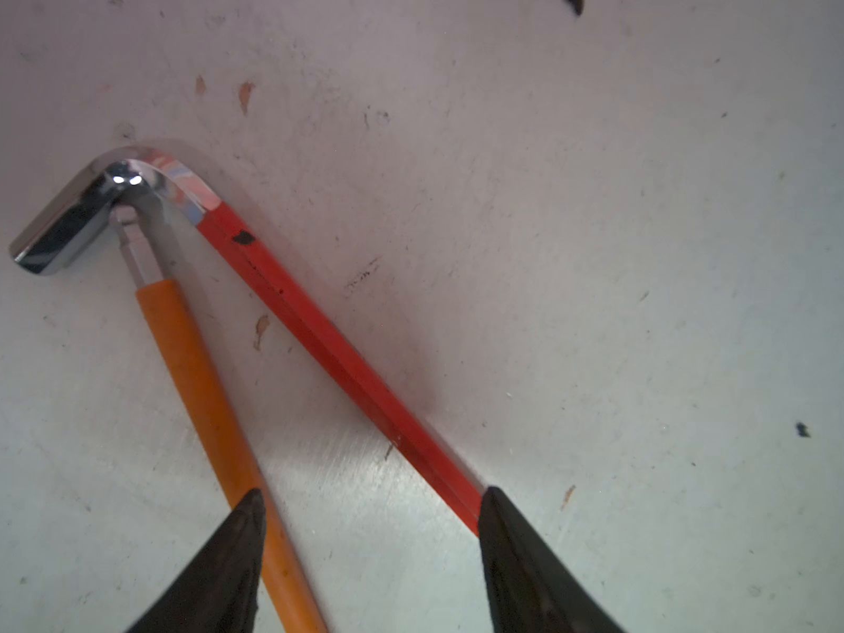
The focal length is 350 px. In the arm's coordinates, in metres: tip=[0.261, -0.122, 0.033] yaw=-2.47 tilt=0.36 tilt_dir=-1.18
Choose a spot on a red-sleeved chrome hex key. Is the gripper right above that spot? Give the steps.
Red-sleeved chrome hex key: pixel (337, 351)
Where the gripper would land: (358, 460)
Gap right in the picture ≈ -0.007 m
Gap up in the picture ≈ 0.038 m
Picture right, in the arm's axes = (cos(yaw), sin(yaw)) = (cos(-2.47), sin(-2.47)) = (-0.783, -0.622)
Picture up, in the arm's axes = (-sin(yaw), cos(yaw)) = (0.622, -0.783)
Move = gap right · picture right + gap up · picture up = -0.007 · (-0.783, -0.622) + 0.038 · (0.622, -0.783) = (0.029, -0.025) m
New position = tip + move = (0.261, -0.122) + (0.029, -0.025) = (0.290, -0.147) m
Length of the move = √(0.029² + (-0.025)²) = 0.038 m
Lined up (within 0.02 m)? 0.038 ≥ 0.02, so no
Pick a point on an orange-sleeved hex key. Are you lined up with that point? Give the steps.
Orange-sleeved hex key: pixel (200, 384)
Where the gripper would land: (358, 460)
Gap right in the picture ≈ -0.047 m
Gap up in the picture ≈ 0.030 m
Picture right, in the arm's axes = (cos(yaw), sin(yaw)) = (cos(-2.47), sin(-2.47)) = (-0.783, -0.622)
Picture up, in the arm's axes = (-sin(yaw), cos(yaw)) = (0.622, -0.783)
Move = gap right · picture right + gap up · picture up = -0.047 · (-0.783, -0.622) + 0.030 · (0.622, -0.783) = (0.055, 0.006) m
New position = tip + move = (0.261, -0.122) + (0.055, 0.006) = (0.316, -0.116) m
Length of the move = √(0.055² + 0.006²) = 0.055 m
Lined up (within 0.02 m)? 0.055 ≥ 0.02, so no
